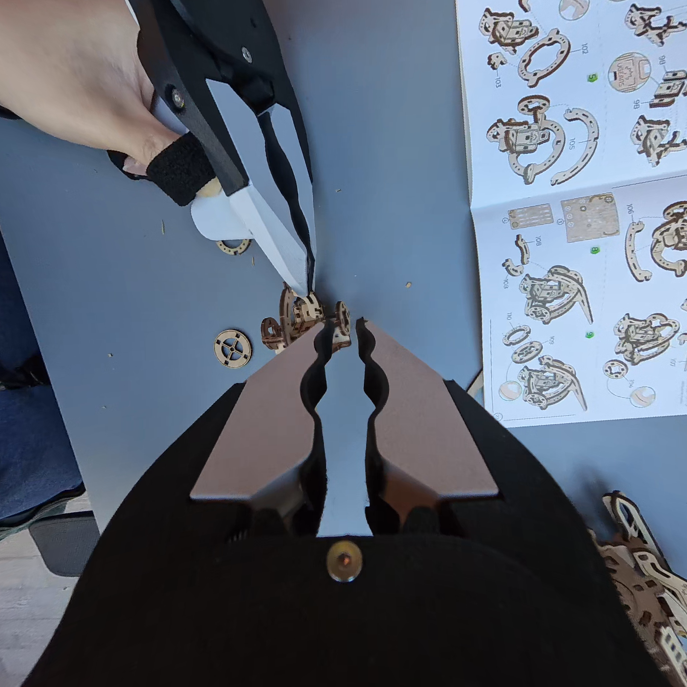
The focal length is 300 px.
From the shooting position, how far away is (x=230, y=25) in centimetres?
13.9

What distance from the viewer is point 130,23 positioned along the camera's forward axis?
0.144 m

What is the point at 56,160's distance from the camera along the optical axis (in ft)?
0.752

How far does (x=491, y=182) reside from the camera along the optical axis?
0.184m

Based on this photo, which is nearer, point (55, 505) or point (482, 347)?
point (482, 347)

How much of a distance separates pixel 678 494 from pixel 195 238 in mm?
385

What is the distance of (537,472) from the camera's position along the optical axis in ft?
0.219

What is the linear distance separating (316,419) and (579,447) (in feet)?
0.725

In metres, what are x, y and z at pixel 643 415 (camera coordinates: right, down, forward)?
(0.201, 0.049, 0.197)

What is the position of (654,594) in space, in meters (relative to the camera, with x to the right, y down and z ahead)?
(0.167, 0.135, 0.155)

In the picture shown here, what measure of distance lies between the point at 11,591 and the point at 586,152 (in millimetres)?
2398

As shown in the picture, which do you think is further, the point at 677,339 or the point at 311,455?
the point at 677,339

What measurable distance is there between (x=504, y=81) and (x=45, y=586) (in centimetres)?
221.4

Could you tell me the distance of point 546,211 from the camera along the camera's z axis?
18.3 cm

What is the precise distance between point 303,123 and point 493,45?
0.116 meters

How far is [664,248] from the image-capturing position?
0.566 feet

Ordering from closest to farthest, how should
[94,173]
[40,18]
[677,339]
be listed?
[40,18] → [677,339] → [94,173]

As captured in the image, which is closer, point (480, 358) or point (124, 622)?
point (124, 622)

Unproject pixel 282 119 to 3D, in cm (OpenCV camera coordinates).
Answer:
(-3.3, -12.1, 16.9)

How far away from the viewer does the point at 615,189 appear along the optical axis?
0.584 feet

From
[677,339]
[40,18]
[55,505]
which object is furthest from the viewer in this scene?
[55,505]

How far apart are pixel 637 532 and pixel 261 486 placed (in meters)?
0.267

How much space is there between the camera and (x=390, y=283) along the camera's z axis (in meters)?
0.210
